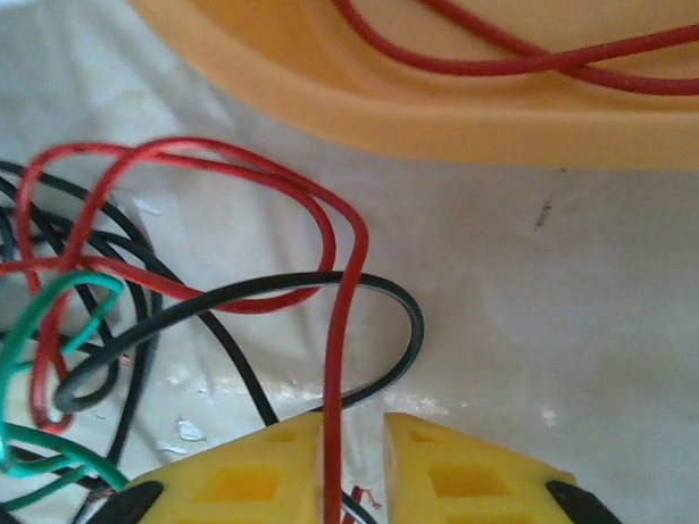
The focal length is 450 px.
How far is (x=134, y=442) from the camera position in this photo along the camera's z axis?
0.468 ft

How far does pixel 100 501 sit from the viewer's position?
0.15m

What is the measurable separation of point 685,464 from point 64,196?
18.8 centimetres

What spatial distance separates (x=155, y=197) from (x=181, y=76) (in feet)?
0.11

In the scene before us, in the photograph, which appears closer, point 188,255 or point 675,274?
point 675,274

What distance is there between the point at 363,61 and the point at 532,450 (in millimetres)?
110

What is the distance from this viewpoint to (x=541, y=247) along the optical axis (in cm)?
11.2

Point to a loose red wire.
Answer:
(523, 64)

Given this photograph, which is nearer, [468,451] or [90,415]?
[468,451]

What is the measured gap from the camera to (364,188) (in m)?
0.12

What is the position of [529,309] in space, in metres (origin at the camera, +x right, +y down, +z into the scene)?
(0.046, 0.012, 0.115)

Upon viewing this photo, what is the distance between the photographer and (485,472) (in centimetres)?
7.0

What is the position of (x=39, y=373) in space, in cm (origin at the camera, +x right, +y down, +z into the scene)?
(-7.8, 2.8, 11.2)

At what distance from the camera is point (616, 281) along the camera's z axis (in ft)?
0.36

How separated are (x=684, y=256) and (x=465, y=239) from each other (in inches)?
2.06

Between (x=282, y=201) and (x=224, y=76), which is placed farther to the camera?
(x=282, y=201)

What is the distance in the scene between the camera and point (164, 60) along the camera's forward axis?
0.12m

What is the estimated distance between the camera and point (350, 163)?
0.12 meters

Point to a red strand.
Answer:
[343, 318]
